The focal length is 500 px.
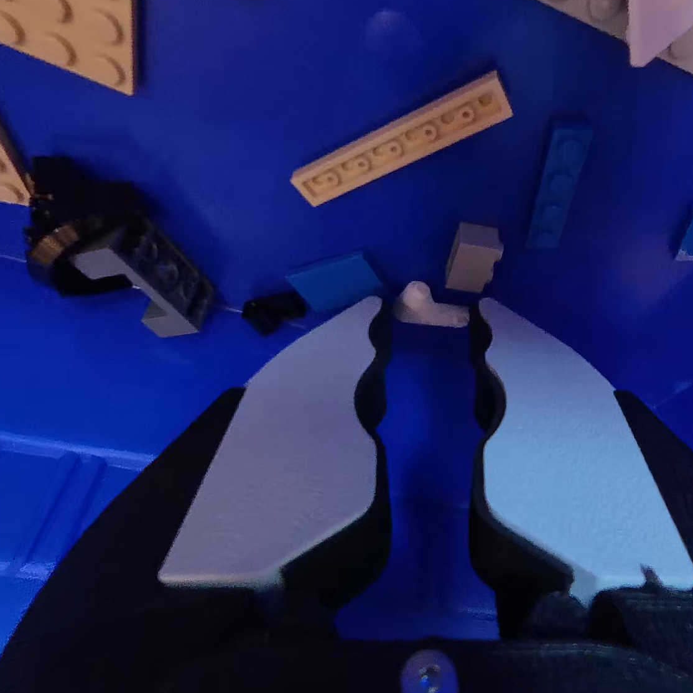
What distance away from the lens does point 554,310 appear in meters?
0.139

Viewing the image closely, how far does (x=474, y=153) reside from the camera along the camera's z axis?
10.4 cm

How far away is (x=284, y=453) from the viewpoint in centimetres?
8.4

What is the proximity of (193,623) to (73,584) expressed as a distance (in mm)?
17

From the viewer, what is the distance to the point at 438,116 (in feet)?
0.310

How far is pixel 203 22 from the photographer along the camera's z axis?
94 mm

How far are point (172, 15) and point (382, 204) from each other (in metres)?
0.052

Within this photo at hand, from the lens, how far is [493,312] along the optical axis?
0.114m

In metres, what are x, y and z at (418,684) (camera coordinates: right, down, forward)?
(0.008, 0.035, 0.052)

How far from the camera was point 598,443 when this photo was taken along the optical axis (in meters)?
0.077

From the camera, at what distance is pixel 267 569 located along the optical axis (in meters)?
0.067

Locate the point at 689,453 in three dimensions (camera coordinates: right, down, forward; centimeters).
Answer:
(5.6, 1.7, 7.3)

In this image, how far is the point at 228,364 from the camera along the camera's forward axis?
0.153m

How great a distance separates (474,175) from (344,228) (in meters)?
0.036

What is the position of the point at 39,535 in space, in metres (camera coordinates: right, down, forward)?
(-0.067, 0.042, 0.128)
